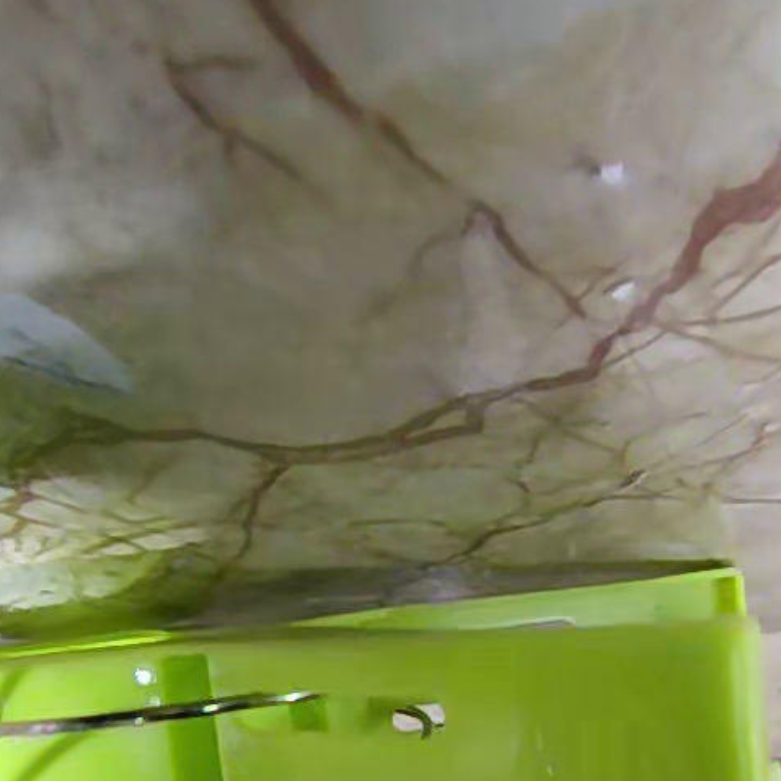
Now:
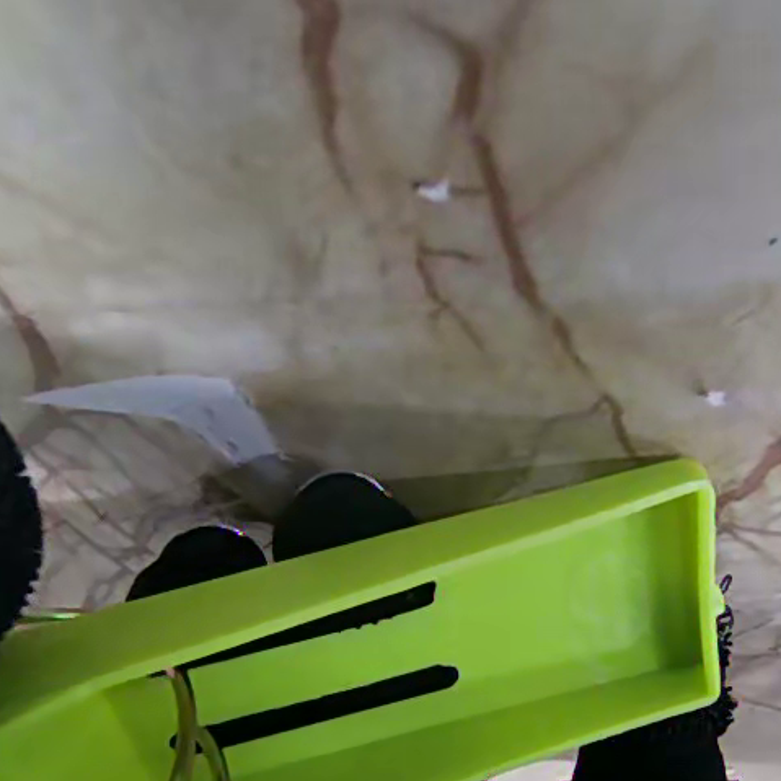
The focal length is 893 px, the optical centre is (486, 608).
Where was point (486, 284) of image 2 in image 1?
[273, 93]
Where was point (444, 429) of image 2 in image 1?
[297, 291]
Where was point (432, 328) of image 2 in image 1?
[230, 168]
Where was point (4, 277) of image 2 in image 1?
out of view
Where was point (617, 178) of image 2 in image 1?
out of view
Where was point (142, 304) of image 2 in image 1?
out of view
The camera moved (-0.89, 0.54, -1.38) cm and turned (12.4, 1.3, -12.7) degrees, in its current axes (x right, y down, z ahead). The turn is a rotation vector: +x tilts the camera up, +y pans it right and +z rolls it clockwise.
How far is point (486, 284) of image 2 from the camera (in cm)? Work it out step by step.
Match in image 1: (273, 93)
Lens distortion: small
Corrected for the turn = (273, 93) rotated by (-12.4, -1.3, 12.7) degrees = (361, 291)
Disparity in x = 361 − 486 = -125 px
Pixels from centre = 361 − 486 = -125 px
Depth = (focal length × move right − pixels from centre × move ahead) ÷ disparity = (893 × (-0.89) − (-125) × (-1.38)) ÷ (-125) = (-794.77 − 172.5) ÷ (-125) = -967.27 ÷ (-125) = 7.7 cm
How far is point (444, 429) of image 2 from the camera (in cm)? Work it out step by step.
Match in image 1: (297, 291)
Lens distortion: small
Corrected for the turn = (297, 291) rotated by (-12.4, -1.3, 12.7) degrees = (337, 460)
Disparity in x = 337 − 444 = -107 px
Pixels from centre = 337 − 486 = -149 px
Depth = (focal length × move right − pixels from centre × move ahead) ÷ disparity = (893 × (-0.89) − (-149) × (-1.38)) ÷ (-107) = (-794.77 − 205.62) ÷ (-107) = -1000.39 ÷ (-107) = 9.3 cm
